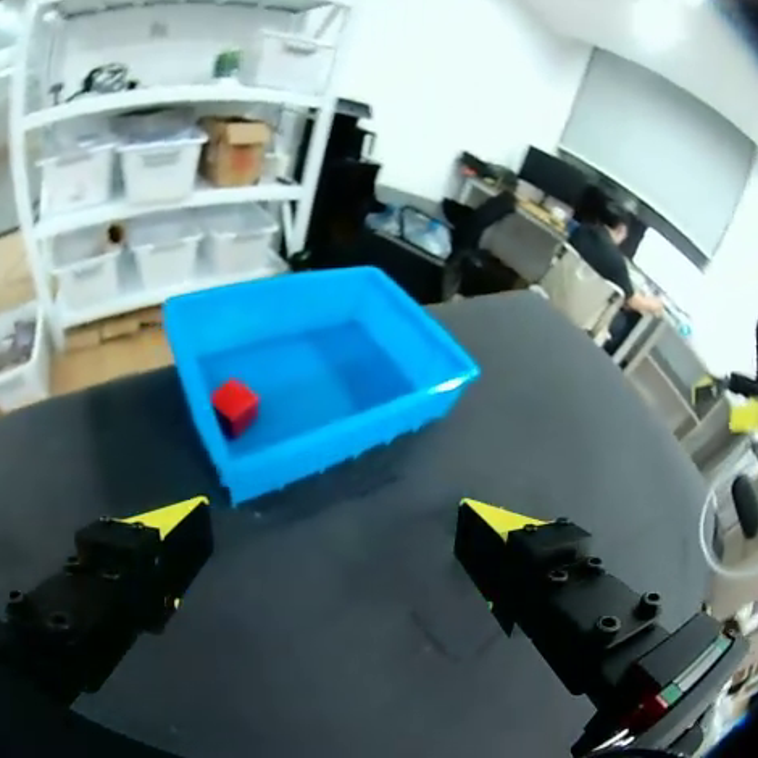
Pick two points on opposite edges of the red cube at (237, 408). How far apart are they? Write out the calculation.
True span: about 3.9 cm
Endpoints: (222, 384), (248, 426)
Span in the image = sqrt((248 - 222)^2 + (426 - 384)^2) = 49 px
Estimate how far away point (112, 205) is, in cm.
86.0
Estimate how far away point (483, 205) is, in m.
1.142
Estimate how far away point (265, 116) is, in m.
1.262
